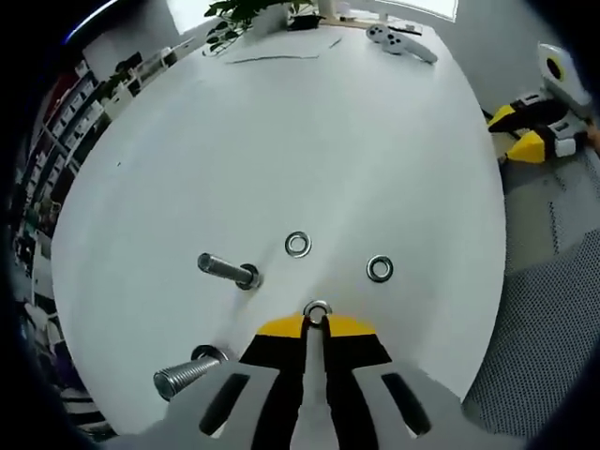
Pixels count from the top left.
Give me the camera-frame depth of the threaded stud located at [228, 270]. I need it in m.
0.100 metres
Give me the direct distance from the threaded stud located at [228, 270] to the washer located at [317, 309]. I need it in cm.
6.6 centimetres
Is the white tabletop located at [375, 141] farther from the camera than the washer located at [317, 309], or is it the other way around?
the white tabletop
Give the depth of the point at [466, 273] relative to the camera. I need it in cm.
12.3 centimetres
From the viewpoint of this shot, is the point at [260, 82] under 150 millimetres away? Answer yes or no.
no
